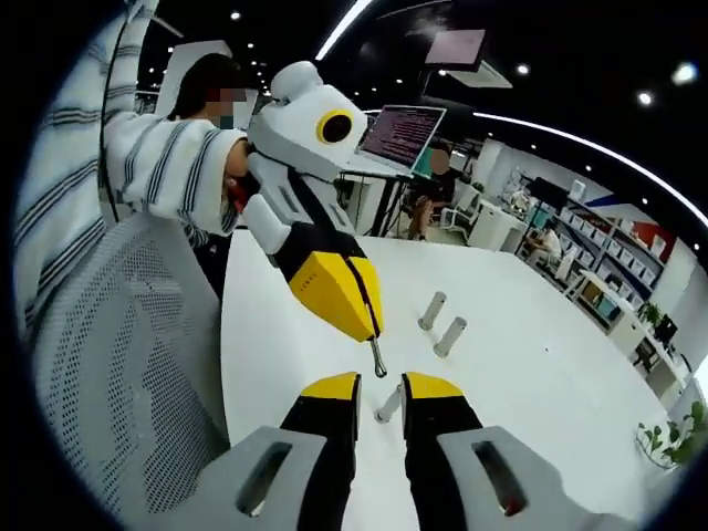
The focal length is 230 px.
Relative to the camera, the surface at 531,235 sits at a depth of 339 cm.
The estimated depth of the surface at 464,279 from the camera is 58 cm.
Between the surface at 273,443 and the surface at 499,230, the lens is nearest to the surface at 273,443.
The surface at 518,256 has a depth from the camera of 354 cm.
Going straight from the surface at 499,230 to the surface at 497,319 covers 323 cm.
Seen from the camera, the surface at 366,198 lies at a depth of 213 cm.
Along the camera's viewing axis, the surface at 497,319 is 45 cm out.
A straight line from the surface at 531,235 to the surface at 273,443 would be 448 cm long.
